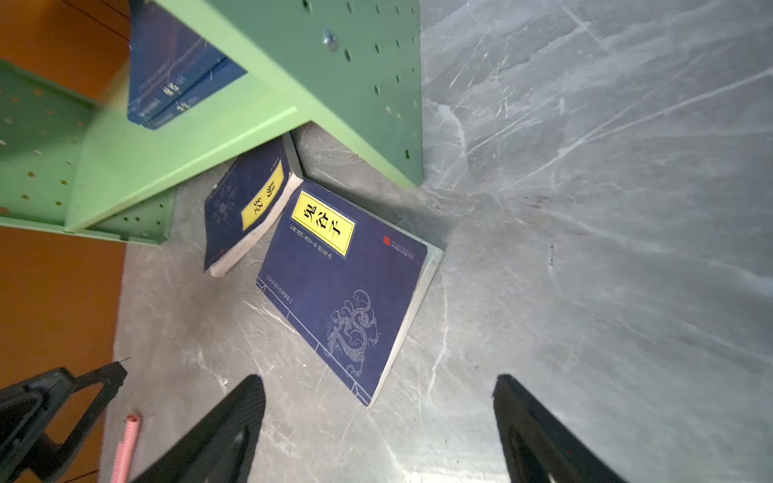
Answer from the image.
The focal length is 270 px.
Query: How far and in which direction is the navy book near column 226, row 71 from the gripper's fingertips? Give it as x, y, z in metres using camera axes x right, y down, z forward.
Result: (-0.088, -0.140, 0.066)
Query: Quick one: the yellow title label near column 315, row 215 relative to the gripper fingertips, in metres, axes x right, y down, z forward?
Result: (-0.063, -0.068, 0.185)
